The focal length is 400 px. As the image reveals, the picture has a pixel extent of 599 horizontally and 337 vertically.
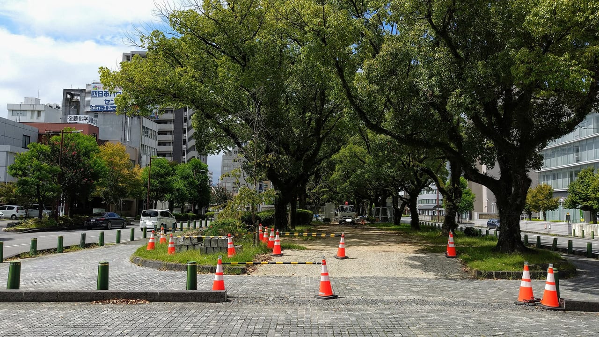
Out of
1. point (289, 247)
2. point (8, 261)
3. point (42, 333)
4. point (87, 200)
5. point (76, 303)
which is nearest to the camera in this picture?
point (42, 333)

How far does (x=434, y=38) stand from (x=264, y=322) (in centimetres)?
1223

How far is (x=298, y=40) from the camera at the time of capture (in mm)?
20703

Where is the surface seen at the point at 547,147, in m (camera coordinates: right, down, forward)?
(34.25, -2.94, 55.09)

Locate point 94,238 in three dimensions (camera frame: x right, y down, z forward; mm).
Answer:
(-11842, 4010, 23047)

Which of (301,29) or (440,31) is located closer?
(440,31)

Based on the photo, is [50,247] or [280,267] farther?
[50,247]

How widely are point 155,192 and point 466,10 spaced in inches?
1885

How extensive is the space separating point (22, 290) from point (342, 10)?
14205mm

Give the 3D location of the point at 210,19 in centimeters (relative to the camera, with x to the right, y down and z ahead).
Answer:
(-458, -763, 2052)

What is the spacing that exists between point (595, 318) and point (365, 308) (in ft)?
13.2

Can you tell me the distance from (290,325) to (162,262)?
6962mm

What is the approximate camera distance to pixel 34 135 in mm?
53594

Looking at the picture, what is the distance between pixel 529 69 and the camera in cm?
1083

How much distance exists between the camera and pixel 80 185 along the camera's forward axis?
3288 centimetres

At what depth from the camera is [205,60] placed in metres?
21.8

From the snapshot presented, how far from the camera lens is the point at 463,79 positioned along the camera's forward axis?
12562 mm

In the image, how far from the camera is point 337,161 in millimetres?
41781

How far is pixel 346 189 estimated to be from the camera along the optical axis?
165 ft

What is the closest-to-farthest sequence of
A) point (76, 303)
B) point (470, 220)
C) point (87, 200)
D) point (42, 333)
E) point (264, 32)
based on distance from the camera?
point (42, 333) → point (76, 303) → point (264, 32) → point (87, 200) → point (470, 220)

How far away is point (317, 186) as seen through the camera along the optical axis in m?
57.4

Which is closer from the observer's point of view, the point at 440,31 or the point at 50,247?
the point at 440,31

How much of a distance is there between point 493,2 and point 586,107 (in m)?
4.46
